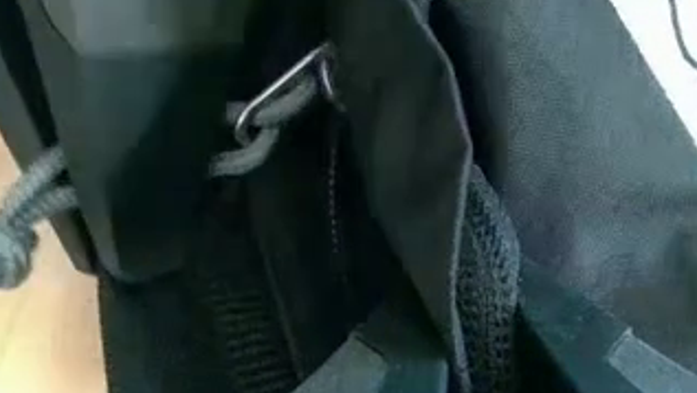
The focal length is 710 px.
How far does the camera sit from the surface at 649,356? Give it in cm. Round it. 7
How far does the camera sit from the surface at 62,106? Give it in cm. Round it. 10
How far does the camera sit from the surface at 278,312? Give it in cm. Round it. 12
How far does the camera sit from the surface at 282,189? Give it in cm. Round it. 12
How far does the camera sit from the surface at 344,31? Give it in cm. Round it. 11
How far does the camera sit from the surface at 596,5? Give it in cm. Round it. 14
